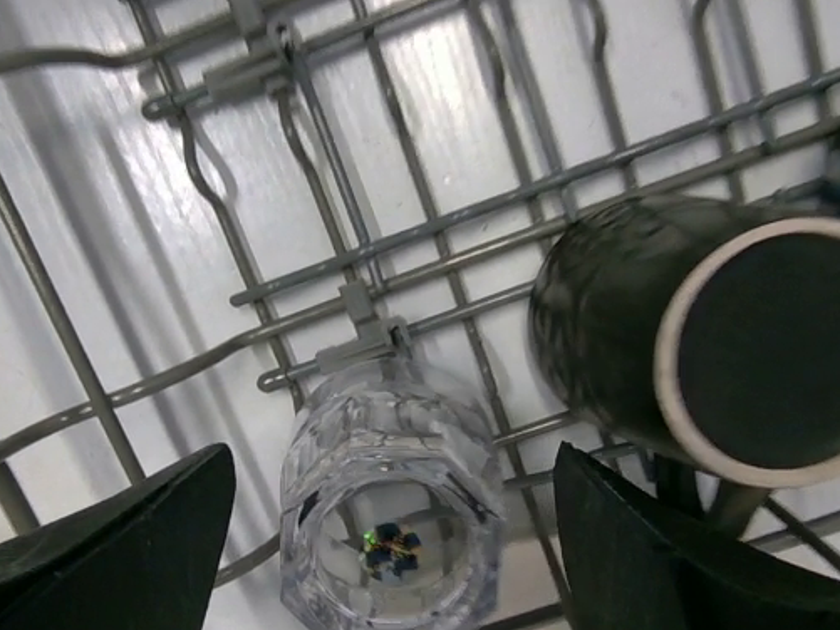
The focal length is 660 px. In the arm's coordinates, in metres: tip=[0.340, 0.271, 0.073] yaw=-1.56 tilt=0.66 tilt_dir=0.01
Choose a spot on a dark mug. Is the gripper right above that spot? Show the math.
Dark mug: pixel (748, 340)
Where the gripper would land: (390, 461)
Gap right in the image ~ 0.064 m
Gap up in the image ~ 0.032 m
Image right, in the arm's axes = (cos(yaw), sin(yaw)) = (cos(-1.56), sin(-1.56)) = (0.011, -1.000)
Image up, in the arm's axes = (-sin(yaw), cos(yaw)) = (1.000, 0.011)
Move = gap right * image right + gap up * image up = 0.064 * (0.011, -1.000) + 0.032 * (1.000, 0.011) = (0.033, -0.064) m
Target = tip + move = (0.340, 0.271) + (0.033, -0.064) = (0.373, 0.207) m
Distance to move = sqrt(0.033**2 + (-0.064)**2) = 0.072 m
Lined up (within 0.02 m)? 0.072 >= 0.02, so no
